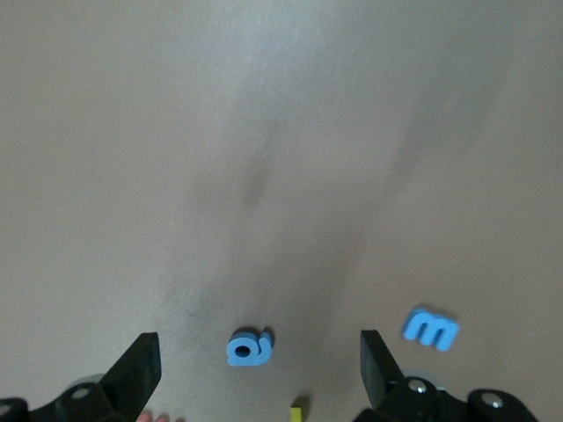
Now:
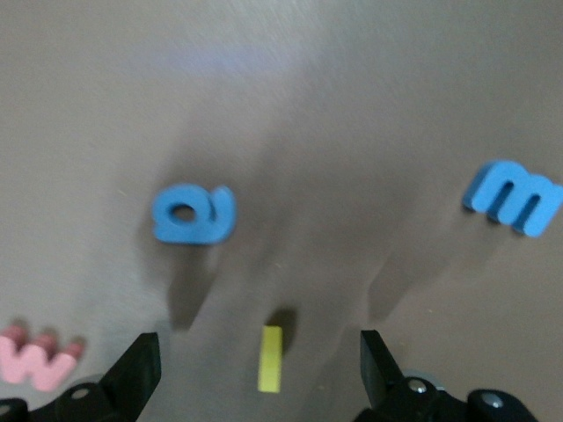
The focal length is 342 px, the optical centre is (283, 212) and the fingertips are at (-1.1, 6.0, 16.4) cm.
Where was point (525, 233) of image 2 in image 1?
[438, 349]
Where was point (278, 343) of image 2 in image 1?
[299, 417]
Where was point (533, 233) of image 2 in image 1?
[443, 349]
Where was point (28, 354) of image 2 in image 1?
out of view
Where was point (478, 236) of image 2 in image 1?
[411, 352]
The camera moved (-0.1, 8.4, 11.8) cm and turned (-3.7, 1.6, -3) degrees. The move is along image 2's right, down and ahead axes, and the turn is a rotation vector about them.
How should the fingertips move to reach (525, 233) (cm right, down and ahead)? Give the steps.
Same point in image 1: (438, 349)
Lens distortion: small
With the camera's turn undone = (438, 349) rotated by (3.7, -1.6, 3) degrees = (417, 330)
Disparity in x = 417 - 525 = -108 px
Pixels from centre = 417 - 283 = 134 px
Depth = (focal length * move right - pixels from centre * move ahead) / disparity = (342 * (-0.1) - 134 * 11.8) / (-108) = (-34.2 - 1581.2) / (-108) = -1615.4 / (-108) = 15.0 cm
Right of the camera: about 10.8 cm
Down from the camera: about 0.9 cm
Offset = (right, down, depth) - fingertips = (10.8, 0.9, 15.0) - (-1.1, 6.0, 16.4) = (11.9, -5.1, -1.4) cm
Between the fingers? no
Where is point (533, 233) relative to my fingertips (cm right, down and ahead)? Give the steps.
Same point in image 1: (443, 349)
Lens distortion: small
With the camera's turn undone = (443, 349) rotated by (3.7, -1.6, 3) degrees = (421, 330)
Disparity in x = 421 - 533 = -112 px
Pixels from centre = 421 - 283 = 138 px
Depth = (focal length * move right - pixels from centre * move ahead) / disparity = (342 * (-0.1) - 138 * 11.8) / (-112) = (-34.2 - 1628.4) / (-112) = -1662.6 / (-112) = 14.8 cm
Right of the camera: about 11.0 cm
Down from the camera: about 0.9 cm
Offset = (right, down, depth) - fingertips = (11.0, 0.9, 14.8) - (-1.1, 6.0, 16.4) = (12.1, -5.1, -1.6) cm
Between the fingers? no
